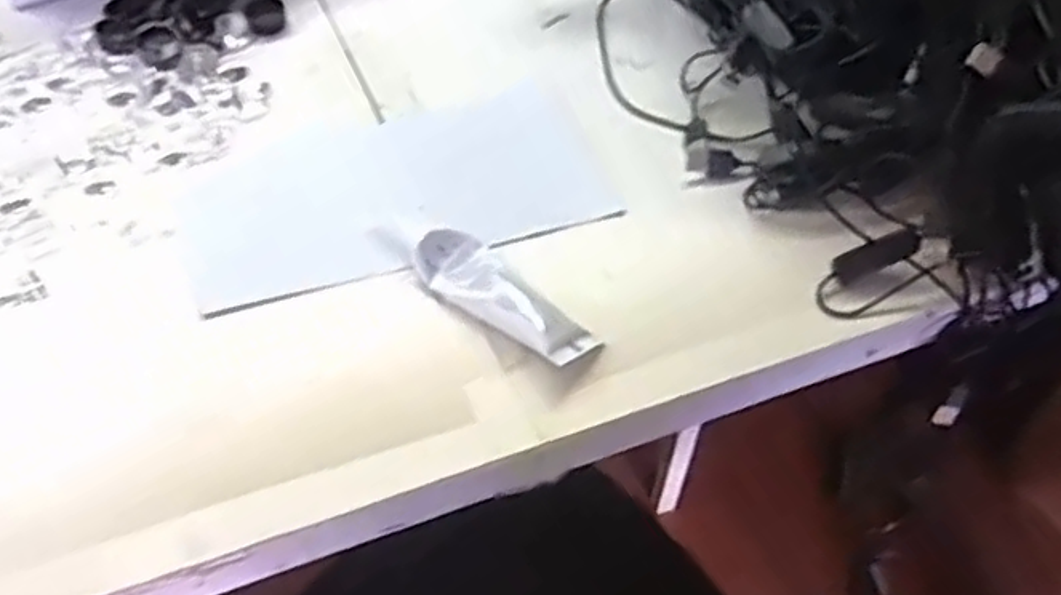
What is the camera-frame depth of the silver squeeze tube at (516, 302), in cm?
47.1
